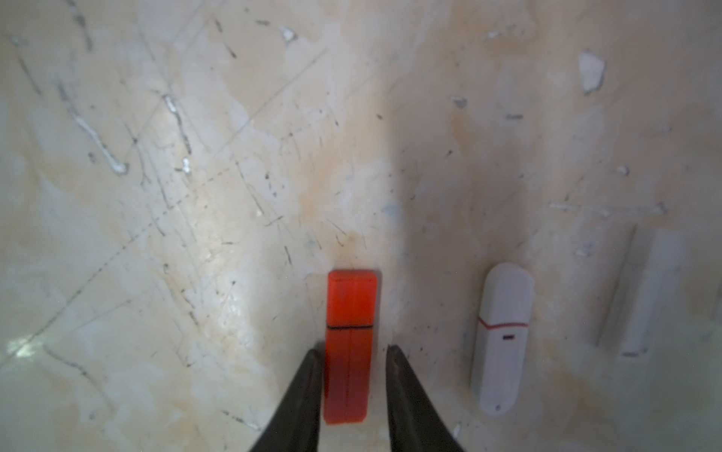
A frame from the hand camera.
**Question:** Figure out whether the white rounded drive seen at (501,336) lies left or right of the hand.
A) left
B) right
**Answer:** B

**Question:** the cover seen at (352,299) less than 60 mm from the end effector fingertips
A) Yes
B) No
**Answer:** A

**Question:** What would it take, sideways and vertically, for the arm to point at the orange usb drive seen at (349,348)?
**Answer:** left 2 mm / up 8 mm

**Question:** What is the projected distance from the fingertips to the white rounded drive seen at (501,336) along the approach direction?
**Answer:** 8 mm

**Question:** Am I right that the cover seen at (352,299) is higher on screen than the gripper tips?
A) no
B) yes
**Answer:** B

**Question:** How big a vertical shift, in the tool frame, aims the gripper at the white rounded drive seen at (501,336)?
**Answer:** up 5 mm

